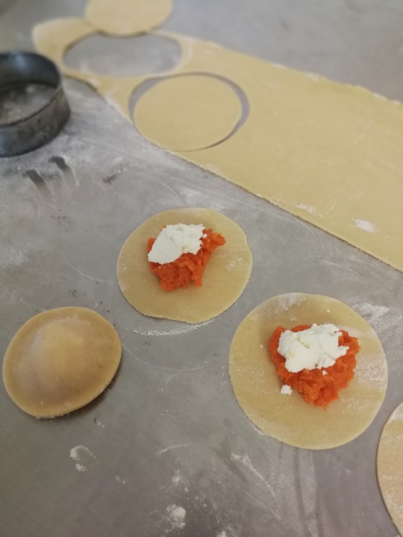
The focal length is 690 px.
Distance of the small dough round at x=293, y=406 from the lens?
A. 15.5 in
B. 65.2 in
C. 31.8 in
A.
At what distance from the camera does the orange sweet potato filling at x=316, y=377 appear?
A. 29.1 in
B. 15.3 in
B.
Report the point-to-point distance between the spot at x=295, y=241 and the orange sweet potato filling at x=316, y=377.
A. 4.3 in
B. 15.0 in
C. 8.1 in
A.
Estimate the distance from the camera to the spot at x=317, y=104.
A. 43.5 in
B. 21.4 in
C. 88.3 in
B.
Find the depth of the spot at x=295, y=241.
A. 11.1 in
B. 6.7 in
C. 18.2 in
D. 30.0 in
C.
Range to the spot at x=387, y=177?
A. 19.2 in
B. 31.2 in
A.
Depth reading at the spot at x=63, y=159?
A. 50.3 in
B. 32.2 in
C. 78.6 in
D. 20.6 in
D.
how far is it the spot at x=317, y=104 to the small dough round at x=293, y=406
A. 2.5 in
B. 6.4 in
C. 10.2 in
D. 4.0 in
C.
